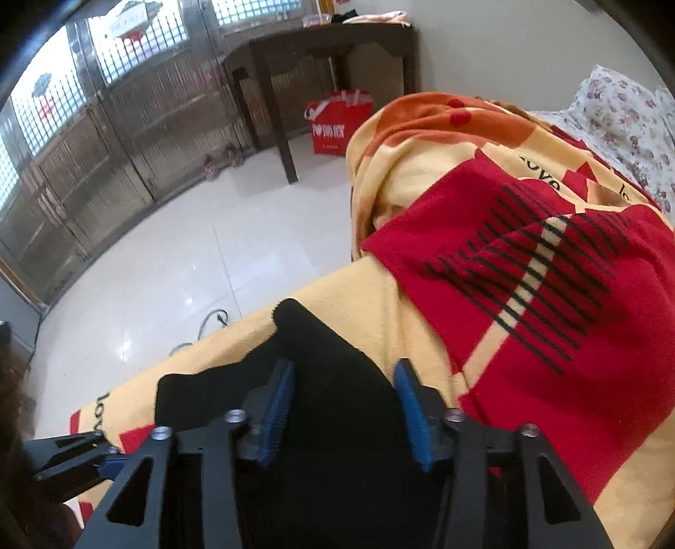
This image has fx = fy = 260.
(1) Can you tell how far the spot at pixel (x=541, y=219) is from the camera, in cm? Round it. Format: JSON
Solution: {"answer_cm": 10}
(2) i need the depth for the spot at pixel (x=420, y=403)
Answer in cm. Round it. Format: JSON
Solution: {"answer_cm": 9}
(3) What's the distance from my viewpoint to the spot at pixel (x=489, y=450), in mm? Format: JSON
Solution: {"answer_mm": 63}
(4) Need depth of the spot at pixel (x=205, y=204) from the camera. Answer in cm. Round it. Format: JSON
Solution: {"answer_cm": 132}
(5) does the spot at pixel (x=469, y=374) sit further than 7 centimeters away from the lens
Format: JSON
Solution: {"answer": true}
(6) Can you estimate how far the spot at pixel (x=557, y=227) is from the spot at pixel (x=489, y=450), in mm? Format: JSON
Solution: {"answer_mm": 112}
